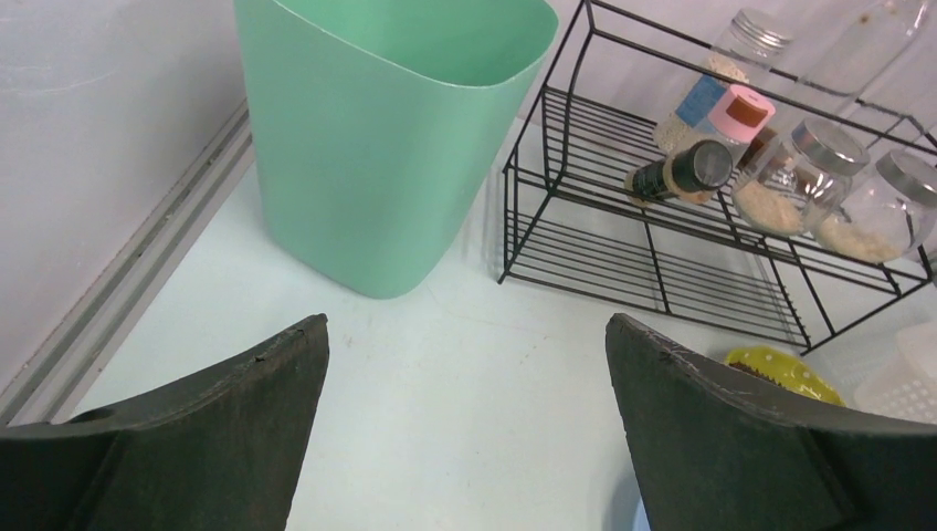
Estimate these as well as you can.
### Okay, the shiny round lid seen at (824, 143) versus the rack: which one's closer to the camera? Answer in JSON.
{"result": "shiny round lid"}

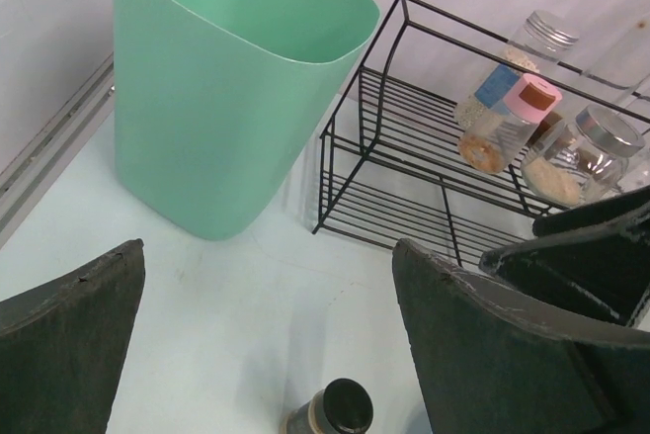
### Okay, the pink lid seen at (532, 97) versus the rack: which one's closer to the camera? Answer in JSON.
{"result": "pink lid"}

